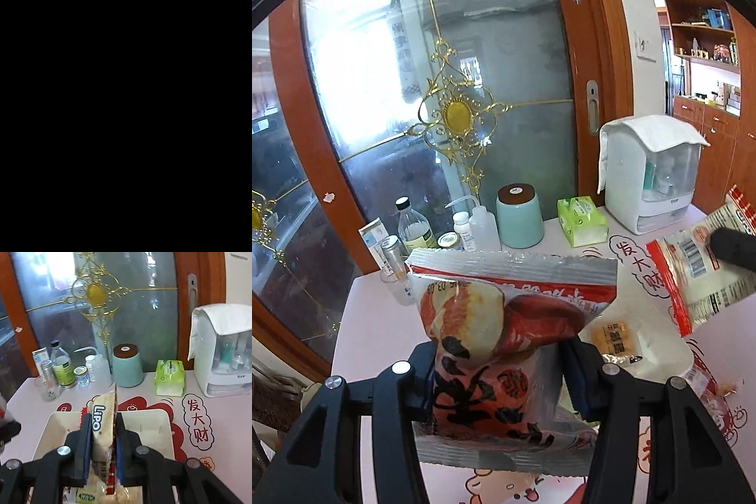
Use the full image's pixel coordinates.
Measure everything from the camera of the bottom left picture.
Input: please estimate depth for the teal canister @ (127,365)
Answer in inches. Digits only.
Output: 22.1
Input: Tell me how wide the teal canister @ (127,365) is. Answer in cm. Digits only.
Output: 10.1
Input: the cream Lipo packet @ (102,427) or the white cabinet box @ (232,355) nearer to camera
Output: cream Lipo packet
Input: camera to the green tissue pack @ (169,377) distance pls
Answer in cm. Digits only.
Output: 51.3
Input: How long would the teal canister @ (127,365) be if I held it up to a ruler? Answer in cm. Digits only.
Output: 16.0
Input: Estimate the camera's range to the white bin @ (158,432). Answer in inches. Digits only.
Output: 16.9
